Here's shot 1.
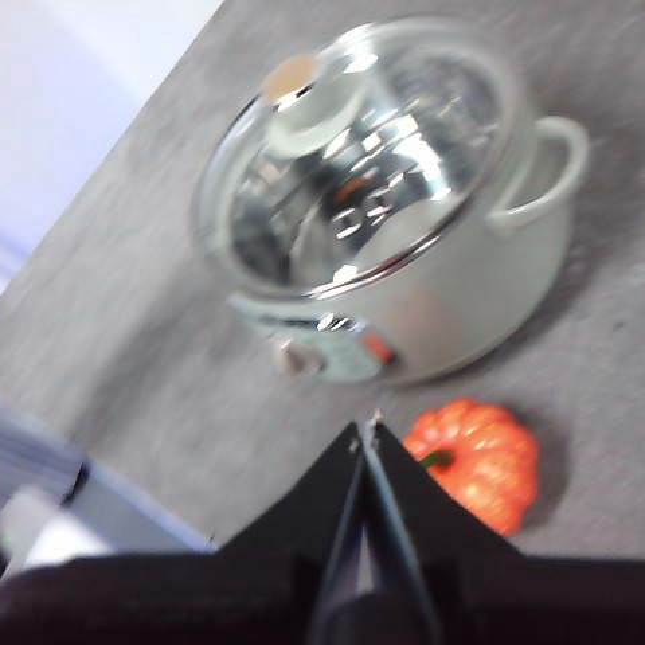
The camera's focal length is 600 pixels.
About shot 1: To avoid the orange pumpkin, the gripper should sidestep left.
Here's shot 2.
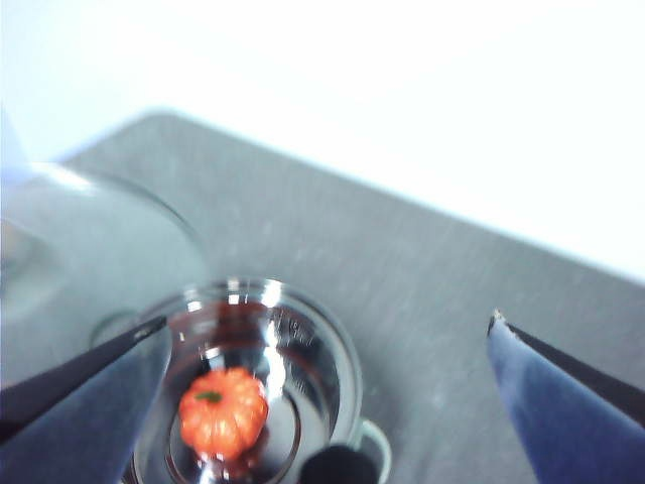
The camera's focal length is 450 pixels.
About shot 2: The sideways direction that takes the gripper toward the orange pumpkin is left.
